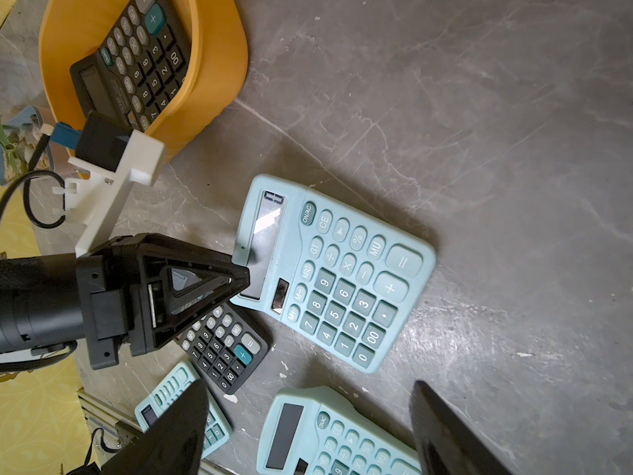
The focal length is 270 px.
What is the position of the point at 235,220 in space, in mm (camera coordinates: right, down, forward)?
(-87, -17, 293)

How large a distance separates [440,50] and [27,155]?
0.619m

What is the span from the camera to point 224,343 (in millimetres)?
312

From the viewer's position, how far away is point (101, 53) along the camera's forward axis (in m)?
0.293

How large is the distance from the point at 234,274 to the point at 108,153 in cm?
11.7

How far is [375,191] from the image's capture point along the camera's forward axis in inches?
8.49

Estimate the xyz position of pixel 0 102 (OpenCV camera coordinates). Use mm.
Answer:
(-666, -264, 545)

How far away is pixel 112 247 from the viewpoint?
180 millimetres

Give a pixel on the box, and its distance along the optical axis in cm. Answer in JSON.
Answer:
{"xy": [219, 55], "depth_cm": 19.9}

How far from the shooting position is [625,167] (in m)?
0.151

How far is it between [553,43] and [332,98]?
131 millimetres

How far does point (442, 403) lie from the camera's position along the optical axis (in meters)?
0.084

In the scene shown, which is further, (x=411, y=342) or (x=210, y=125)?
(x=210, y=125)

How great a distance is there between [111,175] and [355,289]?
190 mm

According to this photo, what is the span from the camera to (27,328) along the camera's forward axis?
16.2cm

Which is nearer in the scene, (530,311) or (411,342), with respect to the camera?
(530,311)

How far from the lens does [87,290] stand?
0.508 ft

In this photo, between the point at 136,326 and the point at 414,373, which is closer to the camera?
the point at 136,326
